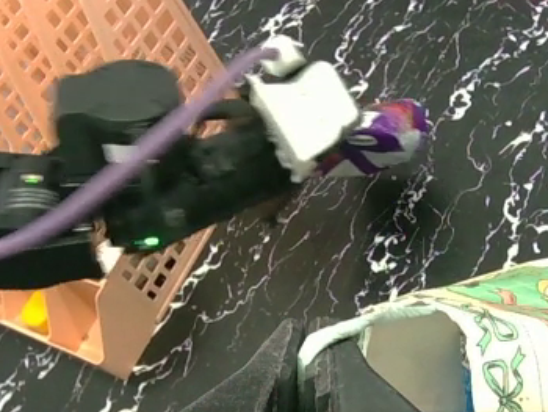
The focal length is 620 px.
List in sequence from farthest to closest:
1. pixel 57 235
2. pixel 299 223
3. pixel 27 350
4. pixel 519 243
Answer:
pixel 27 350, pixel 299 223, pixel 519 243, pixel 57 235

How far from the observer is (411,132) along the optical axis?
20.38 inches

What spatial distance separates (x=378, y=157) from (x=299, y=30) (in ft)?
1.18

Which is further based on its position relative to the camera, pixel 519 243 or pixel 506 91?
pixel 506 91

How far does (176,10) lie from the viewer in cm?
60.4

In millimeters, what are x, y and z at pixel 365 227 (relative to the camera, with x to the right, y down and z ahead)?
(91, 22, 601)

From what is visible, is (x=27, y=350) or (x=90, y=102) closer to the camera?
(x=90, y=102)

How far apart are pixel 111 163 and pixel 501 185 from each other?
0.36 meters

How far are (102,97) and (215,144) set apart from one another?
0.09 metres

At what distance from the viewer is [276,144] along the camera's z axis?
1.342 feet

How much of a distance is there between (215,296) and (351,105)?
0.33 metres

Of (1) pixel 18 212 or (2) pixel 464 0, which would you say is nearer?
(1) pixel 18 212

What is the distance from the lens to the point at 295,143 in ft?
1.21

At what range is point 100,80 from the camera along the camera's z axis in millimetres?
352

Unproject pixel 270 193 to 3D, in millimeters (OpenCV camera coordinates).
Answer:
(-2, -8, 431)

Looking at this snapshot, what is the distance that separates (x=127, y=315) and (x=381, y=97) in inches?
14.16

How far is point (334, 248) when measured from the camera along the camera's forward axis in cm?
60.3

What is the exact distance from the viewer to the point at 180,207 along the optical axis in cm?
39.4

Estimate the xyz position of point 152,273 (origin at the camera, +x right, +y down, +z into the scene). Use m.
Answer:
(-0.121, 0.069, 0.634)

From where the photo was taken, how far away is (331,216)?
2.061ft

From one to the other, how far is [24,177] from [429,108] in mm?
426

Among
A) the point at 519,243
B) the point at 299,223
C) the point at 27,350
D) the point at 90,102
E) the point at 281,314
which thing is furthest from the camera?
the point at 27,350

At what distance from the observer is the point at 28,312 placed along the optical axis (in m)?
0.67
